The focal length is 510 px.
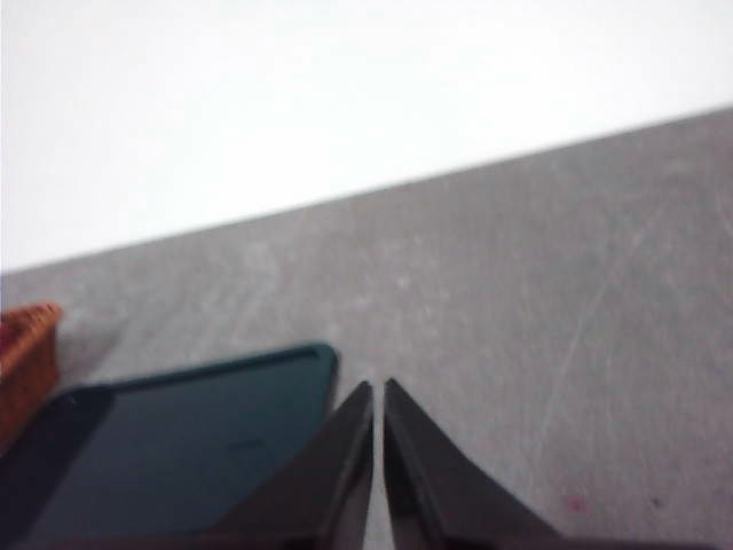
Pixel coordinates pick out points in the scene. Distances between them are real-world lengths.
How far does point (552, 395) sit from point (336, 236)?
1.198ft

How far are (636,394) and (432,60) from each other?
486 millimetres

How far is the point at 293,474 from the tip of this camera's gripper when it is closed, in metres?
0.045

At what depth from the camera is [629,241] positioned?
0.456 metres

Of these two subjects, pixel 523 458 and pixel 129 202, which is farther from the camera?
pixel 129 202

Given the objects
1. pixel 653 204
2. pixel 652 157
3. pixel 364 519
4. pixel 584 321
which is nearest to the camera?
pixel 364 519

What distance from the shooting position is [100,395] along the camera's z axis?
451 mm

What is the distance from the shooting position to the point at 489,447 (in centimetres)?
30.3

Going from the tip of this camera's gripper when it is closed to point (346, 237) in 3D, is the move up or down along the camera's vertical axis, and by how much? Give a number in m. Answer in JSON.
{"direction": "up", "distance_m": 0.073}

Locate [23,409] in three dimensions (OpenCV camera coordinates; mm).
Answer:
(-306, 118, 449)

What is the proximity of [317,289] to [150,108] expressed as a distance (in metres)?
0.381

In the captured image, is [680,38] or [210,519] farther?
[680,38]

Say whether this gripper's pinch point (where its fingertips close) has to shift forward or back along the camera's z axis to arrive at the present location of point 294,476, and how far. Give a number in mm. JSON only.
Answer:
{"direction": "back", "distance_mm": 43}

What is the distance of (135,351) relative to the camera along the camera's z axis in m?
0.511

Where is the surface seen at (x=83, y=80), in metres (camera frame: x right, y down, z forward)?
(-0.387, -0.255, 0.685)

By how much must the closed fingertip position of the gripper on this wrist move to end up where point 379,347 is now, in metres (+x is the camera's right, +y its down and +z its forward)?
(0.002, 0.030, 0.290)

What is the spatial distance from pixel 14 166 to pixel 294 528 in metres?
0.875

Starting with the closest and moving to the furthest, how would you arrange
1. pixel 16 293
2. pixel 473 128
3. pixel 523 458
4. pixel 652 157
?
pixel 523 458
pixel 652 157
pixel 473 128
pixel 16 293

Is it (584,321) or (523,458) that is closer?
(523,458)

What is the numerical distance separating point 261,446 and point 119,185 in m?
0.560

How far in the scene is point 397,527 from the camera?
102 mm

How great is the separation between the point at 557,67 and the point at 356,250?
13.47 inches

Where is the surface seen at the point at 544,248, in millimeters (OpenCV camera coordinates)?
(158, -24, 482)

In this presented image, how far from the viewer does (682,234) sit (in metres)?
0.444

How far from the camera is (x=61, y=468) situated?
0.381 metres

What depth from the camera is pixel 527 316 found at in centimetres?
39.9

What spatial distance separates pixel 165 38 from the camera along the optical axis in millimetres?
654
